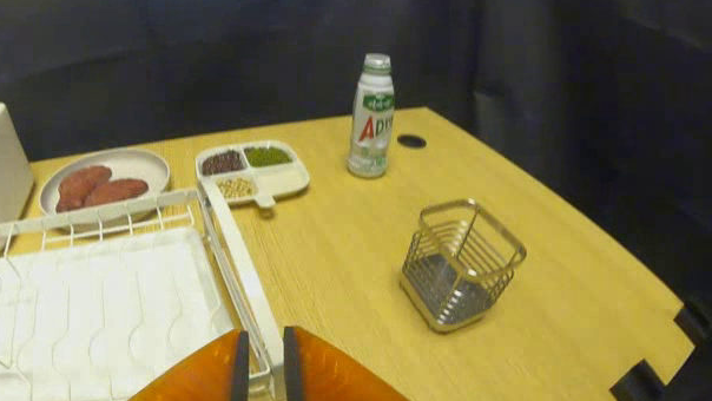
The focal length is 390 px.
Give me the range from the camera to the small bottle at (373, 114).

0.519 m.

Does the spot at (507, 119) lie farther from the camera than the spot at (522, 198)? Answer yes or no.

Yes.

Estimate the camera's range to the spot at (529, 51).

0.847 m.

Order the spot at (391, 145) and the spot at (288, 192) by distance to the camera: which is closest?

The spot at (288, 192).

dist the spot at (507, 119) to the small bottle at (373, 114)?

0.609 m.

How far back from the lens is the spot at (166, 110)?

0.696 m.

